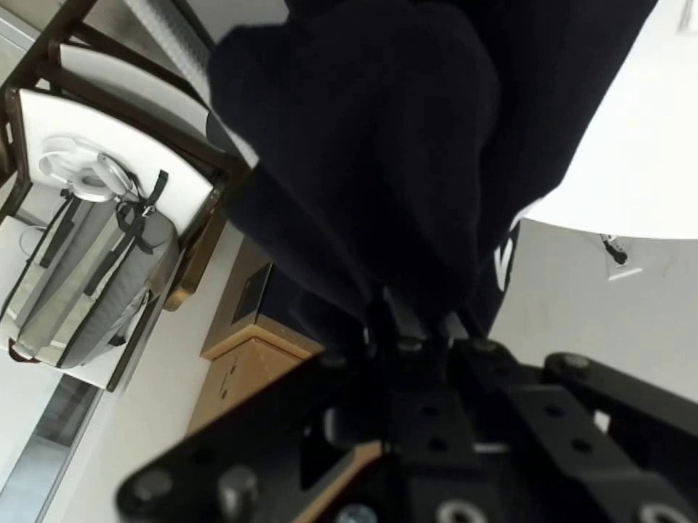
Q1. From where the camera stands, is the spot at column 137, row 338 or the spot at column 563, row 73 closer? Answer in a sentence.
A1. Weighing the spot at column 137, row 338 against the spot at column 563, row 73 for camera distance, the nearer is the spot at column 563, row 73.

Q2. Camera distance of the spot at column 33, row 296? Answer in a sentence.
A2. The distance from the camera to the spot at column 33, row 296 is 4.1 feet.

Q3. Tell me how far into the scene the spot at column 364, row 69 sits, measured from the camera. Answer in a sentence.
A3. The scene depth at the spot at column 364, row 69 is 0.6 feet.

Q4. Are the camera and the spot at column 171, row 271 separated by more than 2.1 feet?
A4. yes

Q5. What's the depth of the spot at column 475, row 372 in this frame? Answer in a sentence.
A5. From the look of it, the spot at column 475, row 372 is 0.4 feet from the camera.

